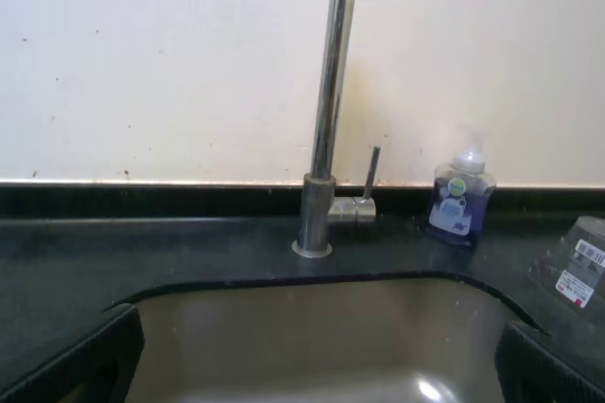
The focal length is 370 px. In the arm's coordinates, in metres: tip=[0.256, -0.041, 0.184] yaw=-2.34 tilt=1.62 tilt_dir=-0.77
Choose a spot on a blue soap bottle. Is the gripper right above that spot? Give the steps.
Blue soap bottle: at (457, 199)
Going straight down, the gripper lands: below the image
Offset right in the image ≈ 0.187 m
Offset up in the image ≈ 0.376 m
Image right, in the arm's axes = (cos(yaw), sin(yaw)) = (cos(-2.34), sin(-2.34)) = (-0.696, -0.718)
Image up, in the arm's axes = (-sin(yaw), cos(yaw)) = (0.718, -0.696)
Move = offset right × image right + offset up × image up = 0.187 × (-0.696, -0.718) + 0.376 × (0.718, -0.696) = (0.140, -0.396) m
Target = tip + move = (0.256, -0.041) + (0.140, -0.396) = (0.396, -0.437) m
Length of the move = √(0.140² + (-0.396)²) = 0.420 m
Lined up (within 0.02 m)? 0.420 ≥ 0.02, so no
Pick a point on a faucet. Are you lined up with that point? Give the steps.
Faucet: at (326, 134)
Going straight down, the gripper lands: below the image
Offset right in the image ≈ 0.004 m
Offset up in the image ≈ 0.305 m
Image right, in the arm's axes = (cos(yaw), sin(yaw)) = (cos(-2.34), sin(-2.34)) = (-0.696, -0.718)
Image up, in the arm's axes = (-sin(yaw), cos(yaw)) = (0.718, -0.696)
Move = offset right × image right + offset up × image up = 0.004 × (-0.696, -0.718) + 0.305 × (0.718, -0.696) = (0.216, -0.215) m
Target = tip + move = (0.256, -0.041) + (0.216, -0.215) = (0.472, -0.256) m
Length of the move = √(0.216² + (-0.215)²) = 0.305 m
Lined up (within 0.02 m)? 0.305 ≥ 0.02, so no
